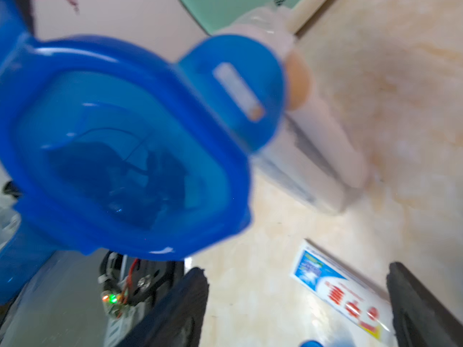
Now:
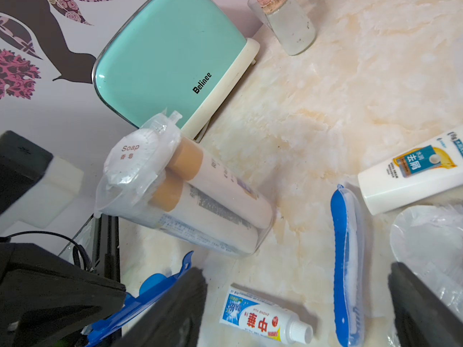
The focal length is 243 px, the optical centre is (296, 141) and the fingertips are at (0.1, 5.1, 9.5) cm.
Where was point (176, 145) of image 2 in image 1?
[287, 55]
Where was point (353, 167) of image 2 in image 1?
out of view
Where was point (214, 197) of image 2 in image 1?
[312, 138]
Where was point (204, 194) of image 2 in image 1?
[302, 133]
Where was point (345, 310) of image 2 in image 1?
out of view
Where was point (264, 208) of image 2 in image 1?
[359, 163]
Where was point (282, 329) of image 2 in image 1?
[384, 327]
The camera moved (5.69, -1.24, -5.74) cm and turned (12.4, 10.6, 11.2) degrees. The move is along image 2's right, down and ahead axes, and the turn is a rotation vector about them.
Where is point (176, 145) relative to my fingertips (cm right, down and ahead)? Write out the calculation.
Match in image 1: (287, 55)
Lens distortion: small
Without the rotation = (287, 55) rotated by (-12.4, -10.6, -11.2) degrees = (232, 117)
Parallax in x = 232 - 176 = 56 px
Pixels from centre = 232 - 296 = -64 px
Depth = (focal length * move right - pixels from centre * move ahead) / parallax = (243 * 5.69 - (-64) * (-5.74)) / 56 = (1382.67 - 367.36) / 56 = 1015.31 / 56 = 18.1 cm
Right of the camera = (x - centre x) * depth / focal length = (176 - 296) * 18.1 / 243 = -8.9 cm
Down from the camera = (y - centre y) * depth / focal length = (145 - 141) * 18.1 / 243 = 0.3 cm
From the fingertips = (right, down, depth) - fingertips = (-8.9, 0.3, 18.1) - (0.1, 5.1, 9.5) = (-9.0, -4.8, 8.6) cm
Between the fingers? no
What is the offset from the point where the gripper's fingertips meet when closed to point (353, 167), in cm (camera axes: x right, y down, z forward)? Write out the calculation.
Match in image 1: out of view, so can't triangulate
Depth by eye: about 24.0 cm
Right of the camera: about 5.6 cm
Down from the camera: about 2.4 cm
From the fingertips = (right, down, depth) - fingertips = (5.6, 2.4, 24.0) - (0.1, 5.1, 9.5) = (5.5, -2.7, 14.5) cm
Between the fingers? no
